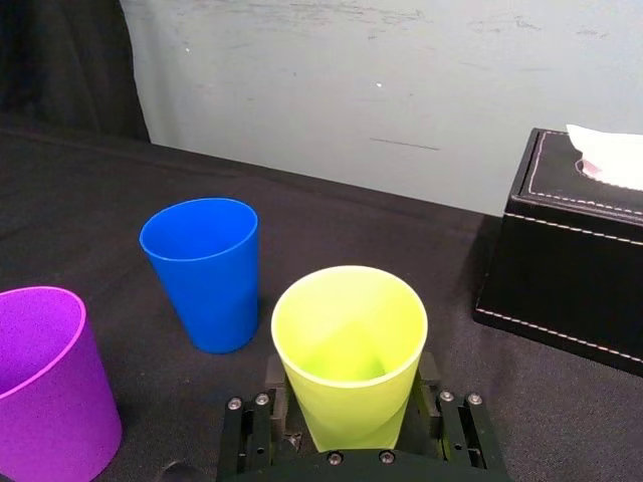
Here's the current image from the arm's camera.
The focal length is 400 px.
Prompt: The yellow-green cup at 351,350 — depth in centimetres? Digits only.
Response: 18.6

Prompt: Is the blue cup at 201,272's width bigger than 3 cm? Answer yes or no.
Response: Yes.

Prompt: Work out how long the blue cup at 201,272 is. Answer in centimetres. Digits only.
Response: 9.1

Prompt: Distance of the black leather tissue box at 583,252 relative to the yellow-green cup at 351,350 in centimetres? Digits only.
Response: 13.5

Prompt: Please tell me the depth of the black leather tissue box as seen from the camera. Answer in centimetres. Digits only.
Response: 20.8

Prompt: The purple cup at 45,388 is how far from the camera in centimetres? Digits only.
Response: 14.1

